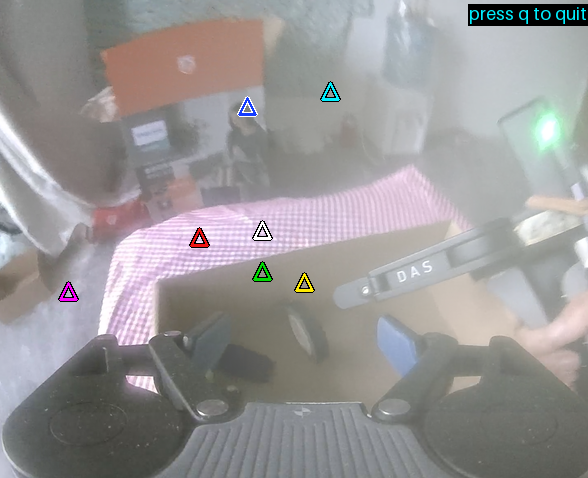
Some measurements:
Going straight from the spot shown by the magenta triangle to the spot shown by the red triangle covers 0.819 metres.
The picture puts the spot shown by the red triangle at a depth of 0.415 metres.
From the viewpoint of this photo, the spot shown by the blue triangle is 0.795 metres away.
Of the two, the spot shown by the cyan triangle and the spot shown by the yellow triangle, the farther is the spot shown by the cyan triangle.
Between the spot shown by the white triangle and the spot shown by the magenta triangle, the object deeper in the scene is the spot shown by the magenta triangle.
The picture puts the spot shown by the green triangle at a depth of 0.261 metres.
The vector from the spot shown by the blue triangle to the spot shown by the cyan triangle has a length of 0.765 metres.
